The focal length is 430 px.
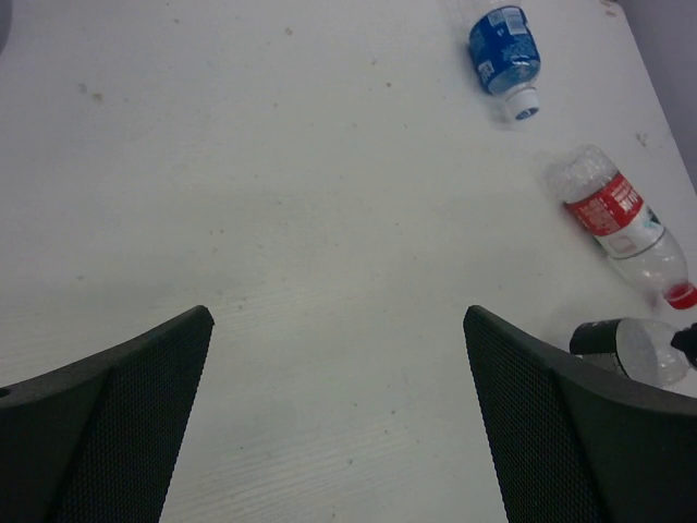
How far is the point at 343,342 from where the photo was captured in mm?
333

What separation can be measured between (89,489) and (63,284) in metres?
0.213

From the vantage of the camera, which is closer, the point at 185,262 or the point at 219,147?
the point at 185,262

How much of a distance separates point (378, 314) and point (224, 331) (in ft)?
0.406

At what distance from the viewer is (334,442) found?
0.309 m

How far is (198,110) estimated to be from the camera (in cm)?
33.1

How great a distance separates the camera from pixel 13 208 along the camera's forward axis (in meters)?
0.261

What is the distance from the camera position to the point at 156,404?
0.121 m

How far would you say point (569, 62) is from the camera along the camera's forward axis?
59.1 centimetres

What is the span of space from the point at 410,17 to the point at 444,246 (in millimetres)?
265

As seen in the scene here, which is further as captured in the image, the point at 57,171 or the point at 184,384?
the point at 57,171

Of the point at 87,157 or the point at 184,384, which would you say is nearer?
the point at 184,384

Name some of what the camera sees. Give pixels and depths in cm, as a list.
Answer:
- red label (615,213): 45.6 cm

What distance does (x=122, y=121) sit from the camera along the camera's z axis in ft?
0.994

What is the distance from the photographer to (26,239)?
260 millimetres

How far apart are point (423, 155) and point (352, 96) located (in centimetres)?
8.9

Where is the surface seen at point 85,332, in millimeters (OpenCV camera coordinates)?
(-167, 42, 260)

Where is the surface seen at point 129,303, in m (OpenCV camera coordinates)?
(-0.148, 0.025, 0.275)
